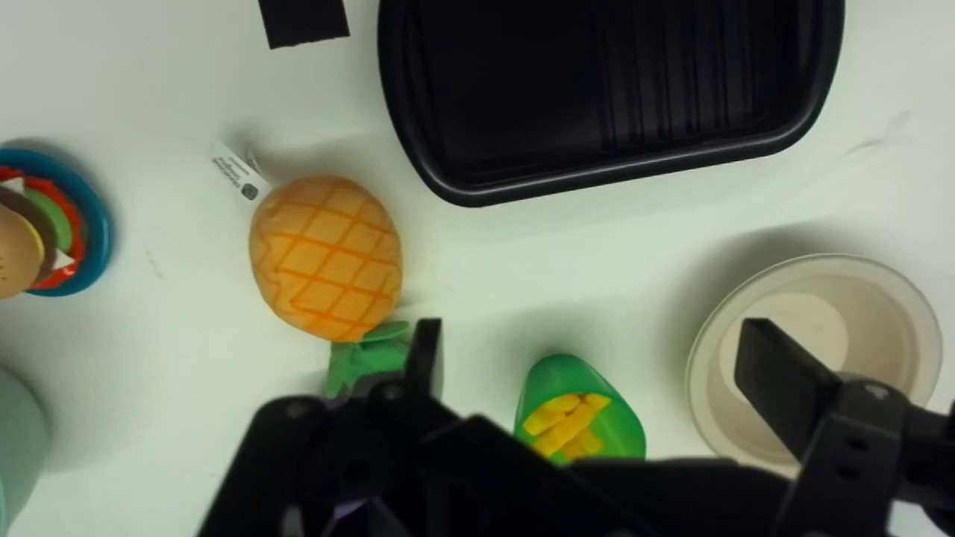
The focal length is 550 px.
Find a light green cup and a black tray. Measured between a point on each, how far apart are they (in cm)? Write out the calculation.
Light green cup: pixel (24, 431), depth ≈ 36.9 cm
Black tray: pixel (571, 94), depth ≈ 33.5 cm
Difference in the image plane ≈ 42.2 cm
Depth difference = 36.9 − 33.5 = 3.4 cm
Total distance = √(difference in the image plane² + depth difference²) = √(42.2² + 3.4²) = 42.3 cm
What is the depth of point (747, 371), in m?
0.15
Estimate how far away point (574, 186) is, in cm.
32.8
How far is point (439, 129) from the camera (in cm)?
33.9
